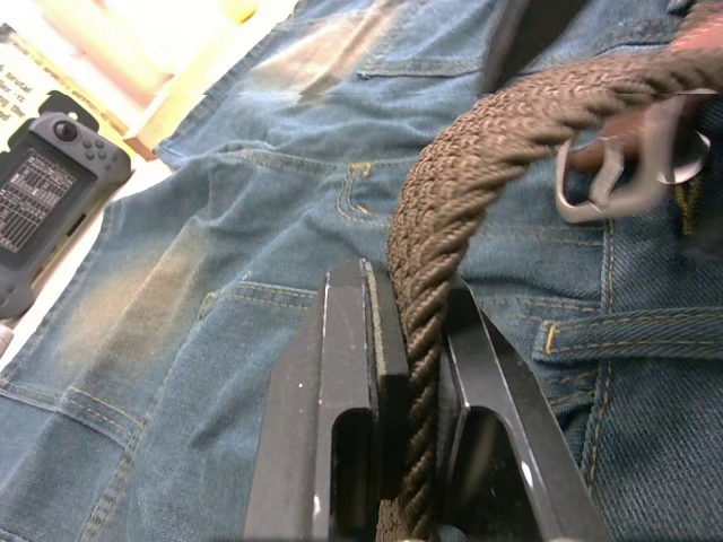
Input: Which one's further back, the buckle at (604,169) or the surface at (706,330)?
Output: The buckle at (604,169)
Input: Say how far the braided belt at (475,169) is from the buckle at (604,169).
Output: Roughly 11.0cm
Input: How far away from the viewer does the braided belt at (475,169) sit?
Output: Roughly 6.7cm
